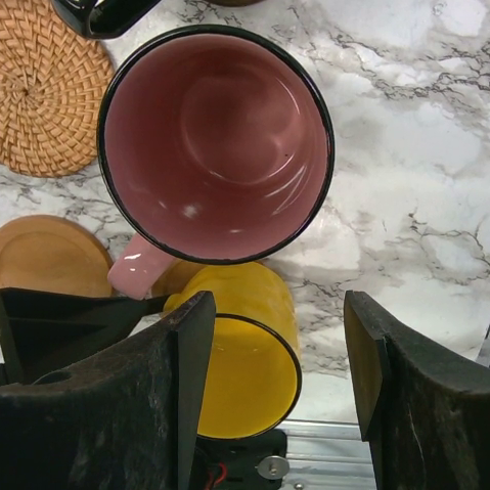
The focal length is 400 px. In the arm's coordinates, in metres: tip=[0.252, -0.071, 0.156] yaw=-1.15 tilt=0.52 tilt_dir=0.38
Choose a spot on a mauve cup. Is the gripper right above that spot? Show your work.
Mauve cup: at (217, 140)
Going straight down, the gripper lands at: (278, 202)
Error right in the picture ≈ -0.037 m
Error up in the picture ≈ 0.044 m
Picture right, in the arm's axes = (cos(yaw), sin(yaw)) = (cos(-1.15), sin(-1.15)) = (0.408, -0.913)
Picture up, in the arm's axes = (-sin(yaw), cos(yaw)) = (0.913, 0.408)
Move = error right * picture right + error up * picture up = -0.037 * (0.408, -0.913) + 0.044 * (0.913, 0.408) = (0.025, 0.052) m
New position = tip + move = (0.252, -0.071) + (0.025, 0.052) = (0.277, -0.019) m
Distance to move = sqrt(0.025^2 + 0.052^2) = 0.058 m
Lined up (within 0.02 m)? 0.058 >= 0.02, so no
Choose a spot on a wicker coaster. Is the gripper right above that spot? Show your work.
Wicker coaster: at (40, 79)
Going straight down, the gripper lands at: (278, 202)
Error right in the picture ≈ -0.144 m
Error up in the picture ≈ 0.080 m
Picture right, in the arm's axes = (cos(yaw), sin(yaw)) = (cos(-1.15), sin(-1.15)) = (0.408, -0.913)
Picture up, in the arm's axes = (-sin(yaw), cos(yaw)) = (0.913, 0.408)
Move = error right * picture right + error up * picture up = -0.144 * (0.408, -0.913) + 0.080 * (0.913, 0.408) = (0.014, 0.164) m
New position = tip + move = (0.252, -0.071) + (0.014, 0.164) = (0.266, 0.093) m
Distance to move = sqrt(0.014^2 + 0.164^2) = 0.165 m
Lined up (within 0.02 m)? 0.165 >= 0.02, so no
